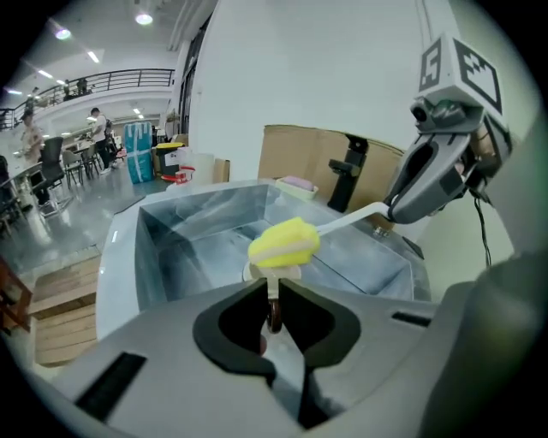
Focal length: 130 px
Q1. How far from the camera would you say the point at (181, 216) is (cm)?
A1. 25

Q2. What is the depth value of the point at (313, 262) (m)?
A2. 0.32

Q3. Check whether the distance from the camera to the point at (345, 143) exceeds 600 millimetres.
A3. No

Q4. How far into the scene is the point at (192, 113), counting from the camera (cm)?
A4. 140

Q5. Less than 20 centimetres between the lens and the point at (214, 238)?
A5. No

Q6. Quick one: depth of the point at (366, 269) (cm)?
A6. 24

